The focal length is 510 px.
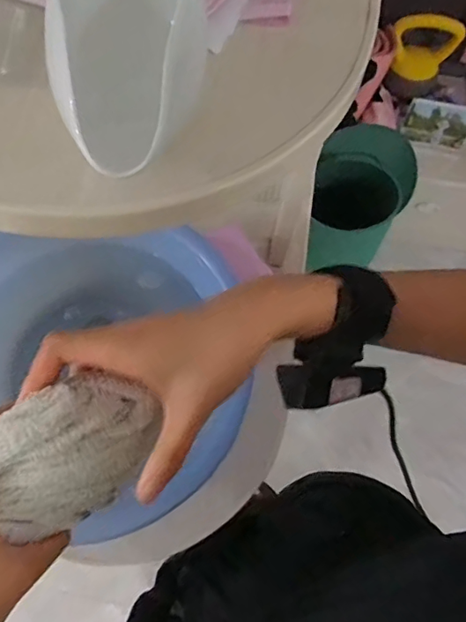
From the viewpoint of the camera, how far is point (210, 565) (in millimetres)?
476

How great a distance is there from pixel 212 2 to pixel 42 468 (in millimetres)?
259

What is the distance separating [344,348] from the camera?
0.343 metres

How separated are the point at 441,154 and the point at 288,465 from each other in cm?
96.8

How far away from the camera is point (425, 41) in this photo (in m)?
1.391

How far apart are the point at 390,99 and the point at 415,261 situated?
0.541 m

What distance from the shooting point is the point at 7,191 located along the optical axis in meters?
0.205

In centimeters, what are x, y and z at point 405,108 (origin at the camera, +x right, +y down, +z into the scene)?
(47.1, -55.5, 141.5)

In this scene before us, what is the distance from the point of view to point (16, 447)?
264 millimetres

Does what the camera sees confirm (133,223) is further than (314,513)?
No

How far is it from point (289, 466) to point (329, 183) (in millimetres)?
827

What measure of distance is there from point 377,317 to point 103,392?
17.4cm

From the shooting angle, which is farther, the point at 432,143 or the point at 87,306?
the point at 432,143

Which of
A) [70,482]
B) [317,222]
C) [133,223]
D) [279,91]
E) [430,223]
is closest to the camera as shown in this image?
[133,223]

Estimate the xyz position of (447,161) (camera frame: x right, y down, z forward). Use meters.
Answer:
(0.601, -0.423, 1.464)

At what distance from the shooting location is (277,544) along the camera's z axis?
46.1 cm

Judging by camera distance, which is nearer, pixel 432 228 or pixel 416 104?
pixel 416 104

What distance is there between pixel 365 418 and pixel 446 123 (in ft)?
2.684

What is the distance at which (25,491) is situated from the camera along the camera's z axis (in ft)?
0.870

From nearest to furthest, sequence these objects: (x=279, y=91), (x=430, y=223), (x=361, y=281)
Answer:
(x=279, y=91), (x=361, y=281), (x=430, y=223)

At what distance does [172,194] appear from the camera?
0.204m

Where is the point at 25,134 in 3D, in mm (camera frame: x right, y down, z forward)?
(-92, -78, 215)

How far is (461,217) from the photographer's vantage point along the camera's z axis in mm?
1641
